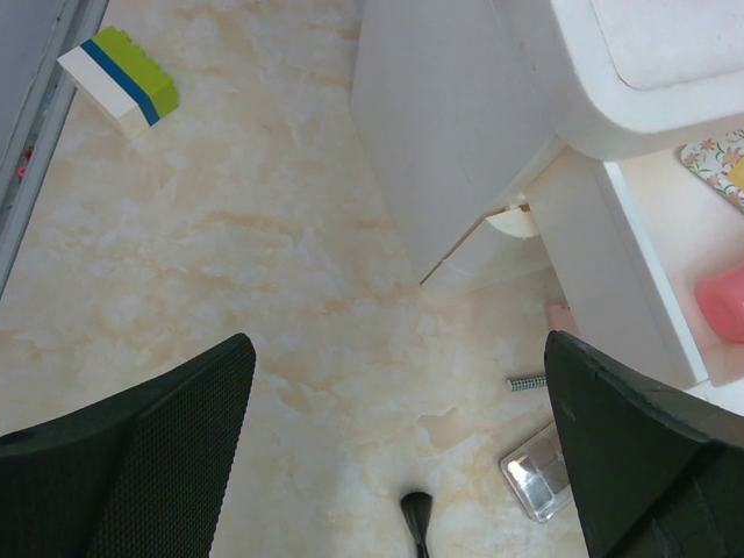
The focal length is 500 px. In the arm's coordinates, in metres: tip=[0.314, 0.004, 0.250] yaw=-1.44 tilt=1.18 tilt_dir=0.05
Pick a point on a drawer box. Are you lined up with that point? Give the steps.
Drawer box: pixel (642, 231)
Where the gripper would land, going straight down: (342, 400)
Error right in the picture ≈ 0.089 m
Error up in the picture ≈ 0.044 m
Picture right, in the arm's axes = (cos(yaw), sin(yaw)) = (cos(-1.44), sin(-1.44)) = (0.130, -0.991)
Picture up, in the arm's axes = (-sin(yaw), cos(yaw)) = (0.991, 0.130)
Move = error right · picture right + error up · picture up = 0.089 · (0.130, -0.991) + 0.044 · (0.991, 0.130) = (0.055, -0.082) m
New position = tip + move = (0.314, 0.004) + (0.055, -0.082) = (0.369, -0.078) m
Length of the move = √(0.055² + (-0.082)²) = 0.099 m
Lined up (within 0.02 m)? 0.099 ≥ 0.02, so no
